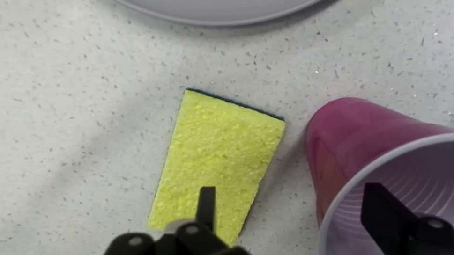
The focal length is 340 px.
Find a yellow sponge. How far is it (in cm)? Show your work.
Location: (219, 155)
Opposite edges: (166, 157), (259, 184)
Size in pixels = √((259 − 166)² + (184 − 157)²) = 97 px
Real size ≈ 6.7 cm
Depth = focal length × real size ÷ size in pixels = 340 × 6.7 ÷ 97 = 23.5 cm
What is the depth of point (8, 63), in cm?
22.3
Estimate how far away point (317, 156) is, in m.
0.192
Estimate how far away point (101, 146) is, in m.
0.249
